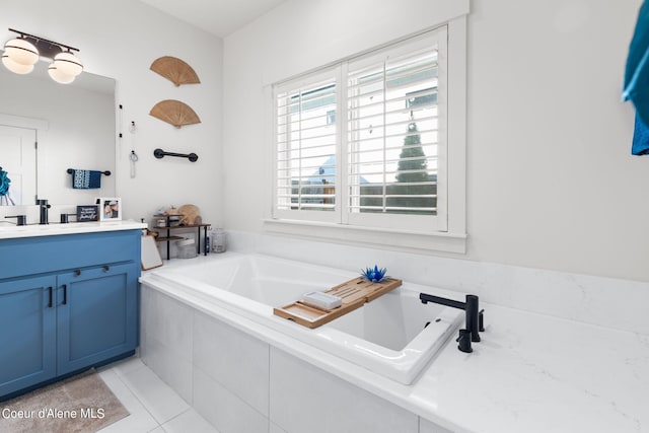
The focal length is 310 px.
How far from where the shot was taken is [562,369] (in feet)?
3.43

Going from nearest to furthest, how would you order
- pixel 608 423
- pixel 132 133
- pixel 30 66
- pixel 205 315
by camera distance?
pixel 608 423 → pixel 205 315 → pixel 30 66 → pixel 132 133

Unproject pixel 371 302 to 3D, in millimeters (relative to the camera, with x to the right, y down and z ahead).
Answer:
(273, 499, 1813)

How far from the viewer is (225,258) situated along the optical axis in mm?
2725

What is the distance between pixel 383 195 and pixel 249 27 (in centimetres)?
211

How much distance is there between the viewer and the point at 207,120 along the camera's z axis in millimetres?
3057

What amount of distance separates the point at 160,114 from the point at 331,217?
175 centimetres

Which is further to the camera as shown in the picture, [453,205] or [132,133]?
[132,133]

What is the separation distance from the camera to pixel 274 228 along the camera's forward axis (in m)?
2.71

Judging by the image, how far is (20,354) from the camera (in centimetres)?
171

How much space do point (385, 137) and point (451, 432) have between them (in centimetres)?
155

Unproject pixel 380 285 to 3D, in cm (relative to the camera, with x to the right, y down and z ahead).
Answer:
(32, 39, 178)

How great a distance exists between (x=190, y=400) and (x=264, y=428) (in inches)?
25.3

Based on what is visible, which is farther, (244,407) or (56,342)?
(56,342)

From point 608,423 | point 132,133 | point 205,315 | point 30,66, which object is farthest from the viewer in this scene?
point 132,133

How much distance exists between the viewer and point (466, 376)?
100cm

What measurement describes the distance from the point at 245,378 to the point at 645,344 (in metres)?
1.62

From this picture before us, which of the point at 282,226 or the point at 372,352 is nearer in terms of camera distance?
the point at 372,352

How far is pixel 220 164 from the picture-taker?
3.19 metres

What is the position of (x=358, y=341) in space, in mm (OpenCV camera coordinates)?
(126, 462, 1160)

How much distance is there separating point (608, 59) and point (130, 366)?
3.10m

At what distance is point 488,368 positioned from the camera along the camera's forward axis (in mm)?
1048

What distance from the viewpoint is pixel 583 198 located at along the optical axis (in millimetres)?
1399
